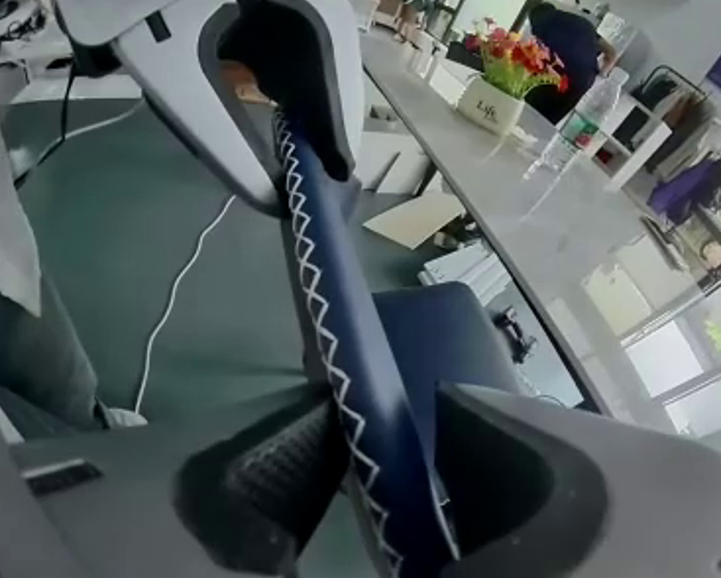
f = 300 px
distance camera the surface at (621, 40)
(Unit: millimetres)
About 1547 millimeters.
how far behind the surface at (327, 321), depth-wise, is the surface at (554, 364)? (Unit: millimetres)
About 1088 millimeters.
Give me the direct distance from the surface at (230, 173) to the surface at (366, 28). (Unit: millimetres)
About 5011 millimeters.
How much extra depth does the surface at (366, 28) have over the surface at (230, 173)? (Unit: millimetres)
About 3274 millimeters.
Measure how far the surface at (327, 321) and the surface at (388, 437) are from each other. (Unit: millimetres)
About 45 millimeters.
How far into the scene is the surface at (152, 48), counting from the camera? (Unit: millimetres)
About 74 millimeters.
